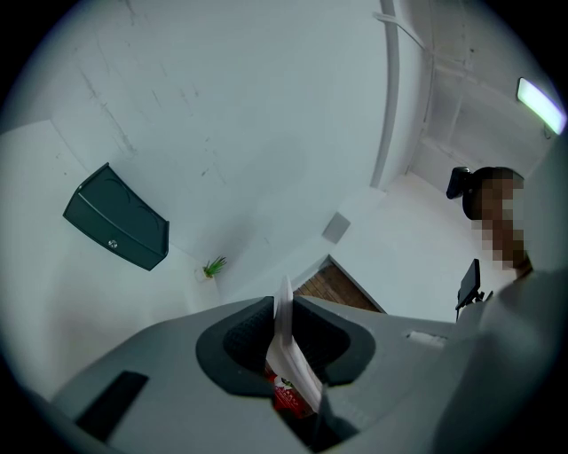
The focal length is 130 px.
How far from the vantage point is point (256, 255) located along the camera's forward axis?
77.8 cm

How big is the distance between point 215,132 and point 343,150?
63.7 cm

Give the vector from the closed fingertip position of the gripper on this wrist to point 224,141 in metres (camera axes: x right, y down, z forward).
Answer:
(-0.183, -0.311, 0.228)

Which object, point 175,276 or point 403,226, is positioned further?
point 403,226

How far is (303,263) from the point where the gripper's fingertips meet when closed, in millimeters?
941

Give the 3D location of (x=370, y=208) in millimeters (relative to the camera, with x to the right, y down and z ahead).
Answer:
(739, -165, 1020)

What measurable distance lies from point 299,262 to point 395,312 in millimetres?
833

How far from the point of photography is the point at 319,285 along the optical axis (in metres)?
1.094

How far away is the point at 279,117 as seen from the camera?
1.231 ft

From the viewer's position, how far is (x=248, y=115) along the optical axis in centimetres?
32.5

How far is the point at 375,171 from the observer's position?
100.4 cm

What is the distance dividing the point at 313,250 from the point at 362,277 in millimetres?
439

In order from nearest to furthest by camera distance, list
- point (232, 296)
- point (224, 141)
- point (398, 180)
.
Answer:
point (224, 141) < point (232, 296) < point (398, 180)

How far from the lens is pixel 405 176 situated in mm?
1345

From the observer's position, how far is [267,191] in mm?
549

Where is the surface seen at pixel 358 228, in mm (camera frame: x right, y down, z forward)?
(676, 1, 1127)

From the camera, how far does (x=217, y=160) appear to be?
1.196 feet

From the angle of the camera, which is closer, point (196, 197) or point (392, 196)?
point (196, 197)

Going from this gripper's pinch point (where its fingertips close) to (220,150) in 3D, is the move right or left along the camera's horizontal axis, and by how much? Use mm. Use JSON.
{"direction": "left", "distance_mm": 197}

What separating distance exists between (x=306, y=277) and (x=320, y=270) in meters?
0.155

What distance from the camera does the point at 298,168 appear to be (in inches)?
22.14

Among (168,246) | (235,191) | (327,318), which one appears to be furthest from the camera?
(235,191)

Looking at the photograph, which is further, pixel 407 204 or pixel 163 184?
pixel 407 204

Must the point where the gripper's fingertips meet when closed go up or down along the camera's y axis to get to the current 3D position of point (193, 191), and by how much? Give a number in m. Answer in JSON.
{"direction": "up", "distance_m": 0.172}

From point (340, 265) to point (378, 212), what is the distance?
0.686 m

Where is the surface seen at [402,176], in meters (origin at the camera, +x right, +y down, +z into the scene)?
(1.568, -0.690, 1.361)

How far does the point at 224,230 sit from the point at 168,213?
0.751 ft
